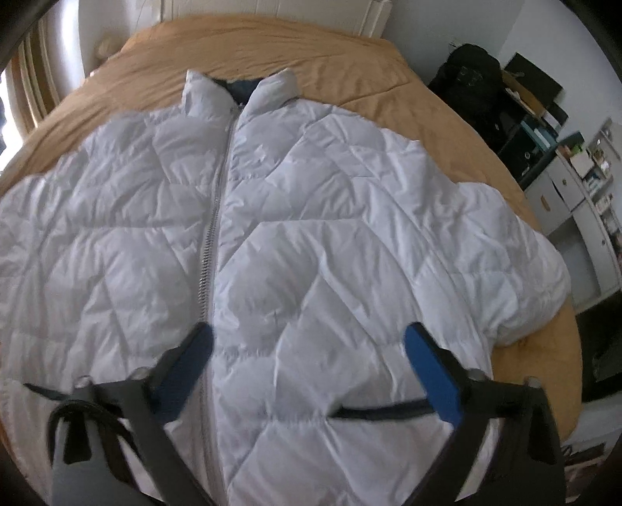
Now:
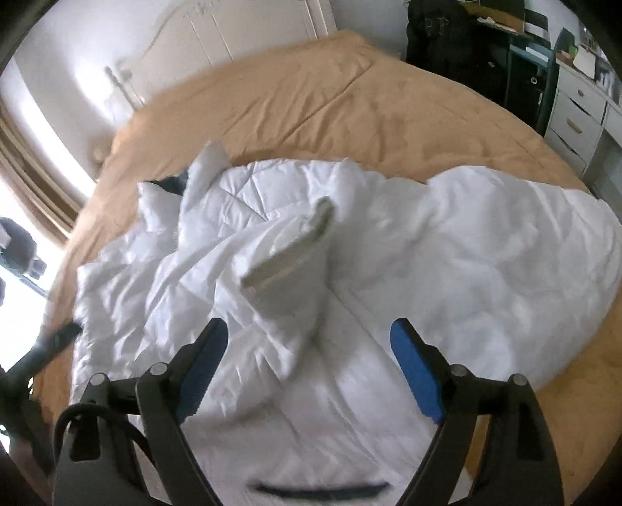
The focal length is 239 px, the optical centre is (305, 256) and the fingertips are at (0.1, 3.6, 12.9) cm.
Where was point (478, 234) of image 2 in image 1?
[490, 227]
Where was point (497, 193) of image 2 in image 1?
[503, 210]
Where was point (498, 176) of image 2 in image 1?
[504, 200]
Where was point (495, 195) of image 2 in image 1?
[502, 210]
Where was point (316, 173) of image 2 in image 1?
[395, 138]
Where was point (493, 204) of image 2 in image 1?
[500, 215]
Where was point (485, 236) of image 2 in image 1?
[494, 231]
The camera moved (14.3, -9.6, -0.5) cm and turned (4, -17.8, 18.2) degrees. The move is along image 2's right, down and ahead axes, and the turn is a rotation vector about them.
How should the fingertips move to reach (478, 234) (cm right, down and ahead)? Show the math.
Match in image 1: (490, 227)
Lens distortion: too large to triangulate
Estimated depth ≈ 17.2 cm
Right of the camera ≈ 15.6 cm
Down from the camera ≈ -2.0 cm
From the fingertips = (right, down, depth) - fingertips = (15.6, -2.0, 17.2) - (0.1, 3.6, 12.9) = (15.5, -5.6, 4.3) cm
Between the fingers? no
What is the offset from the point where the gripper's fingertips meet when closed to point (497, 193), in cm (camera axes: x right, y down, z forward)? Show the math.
Match in image 1: (503, 210)
Lens distortion: too large to triangulate
Estimated depth ≈ 17.8 cm
Right of the camera ≈ 19.6 cm
Down from the camera ≈ -6.4 cm
From the fingertips = (right, down, depth) - fingertips = (19.6, -6.4, 17.8) - (0.1, 3.6, 12.9) = (19.5, -10.0, 4.9) cm
Between the fingers? no
